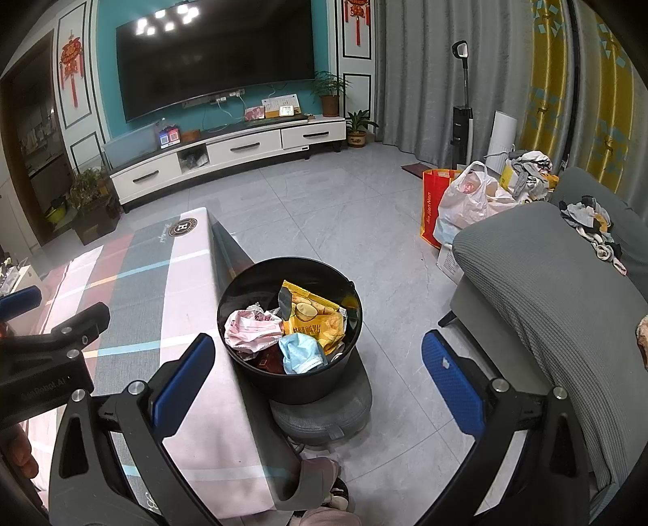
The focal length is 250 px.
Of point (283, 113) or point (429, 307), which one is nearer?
point (429, 307)

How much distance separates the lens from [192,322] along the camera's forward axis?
0.352m

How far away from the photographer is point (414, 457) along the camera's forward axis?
0.483m

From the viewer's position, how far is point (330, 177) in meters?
1.721

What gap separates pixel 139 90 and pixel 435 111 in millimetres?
2415

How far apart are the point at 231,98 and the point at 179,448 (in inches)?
87.17

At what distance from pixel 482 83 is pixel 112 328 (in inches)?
85.29

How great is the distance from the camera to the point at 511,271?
1.446 feet

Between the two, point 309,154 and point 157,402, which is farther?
point 309,154

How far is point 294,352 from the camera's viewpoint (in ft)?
1.022

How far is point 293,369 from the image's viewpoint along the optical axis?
305 mm

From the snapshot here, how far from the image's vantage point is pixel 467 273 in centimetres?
55.4

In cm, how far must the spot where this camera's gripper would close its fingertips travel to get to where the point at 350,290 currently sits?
26.7

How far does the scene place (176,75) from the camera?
127.1cm

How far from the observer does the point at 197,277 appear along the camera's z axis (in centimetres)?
42.6

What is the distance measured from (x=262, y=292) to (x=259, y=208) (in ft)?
3.527

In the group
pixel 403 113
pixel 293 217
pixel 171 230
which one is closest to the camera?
pixel 171 230

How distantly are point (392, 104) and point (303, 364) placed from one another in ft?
8.326

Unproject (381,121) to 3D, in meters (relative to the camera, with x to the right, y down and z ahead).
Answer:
(0.630, -1.490, 2.260)

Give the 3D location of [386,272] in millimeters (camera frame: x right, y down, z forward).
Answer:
(266, 40, 1001)

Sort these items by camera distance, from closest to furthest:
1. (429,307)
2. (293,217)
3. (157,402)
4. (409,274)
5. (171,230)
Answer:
(157,402)
(171,230)
(429,307)
(409,274)
(293,217)

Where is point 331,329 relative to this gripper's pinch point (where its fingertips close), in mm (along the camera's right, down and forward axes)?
(15, 69, 258)

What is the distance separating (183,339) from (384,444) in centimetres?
56.3

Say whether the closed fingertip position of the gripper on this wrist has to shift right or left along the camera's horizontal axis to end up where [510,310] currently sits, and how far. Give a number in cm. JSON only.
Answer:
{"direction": "right", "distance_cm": 41.3}

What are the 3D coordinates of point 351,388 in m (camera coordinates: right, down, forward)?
(0.057, 0.235, 0.426)

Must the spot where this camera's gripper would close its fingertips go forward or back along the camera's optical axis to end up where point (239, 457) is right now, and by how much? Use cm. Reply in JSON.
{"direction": "forward", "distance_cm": 8.0}

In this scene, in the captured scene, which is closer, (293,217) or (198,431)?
(198,431)
